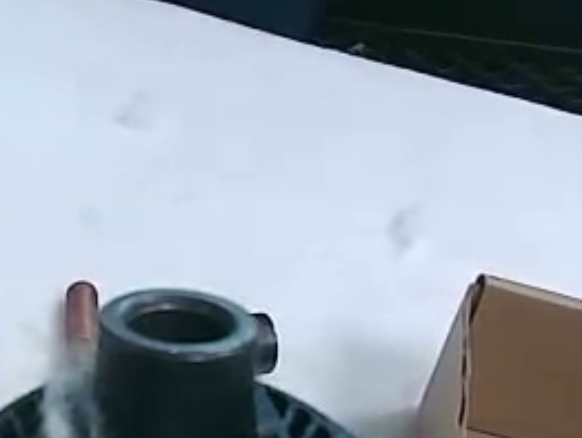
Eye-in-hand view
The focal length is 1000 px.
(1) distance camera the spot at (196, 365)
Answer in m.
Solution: 0.114 m
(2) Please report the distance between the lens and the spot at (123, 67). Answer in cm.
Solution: 43.4 cm
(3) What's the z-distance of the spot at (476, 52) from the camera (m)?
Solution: 0.758 m
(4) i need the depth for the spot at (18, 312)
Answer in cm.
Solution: 29.5 cm
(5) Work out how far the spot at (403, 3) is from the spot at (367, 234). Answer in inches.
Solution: 15.4 in
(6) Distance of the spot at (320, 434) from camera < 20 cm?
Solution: Yes
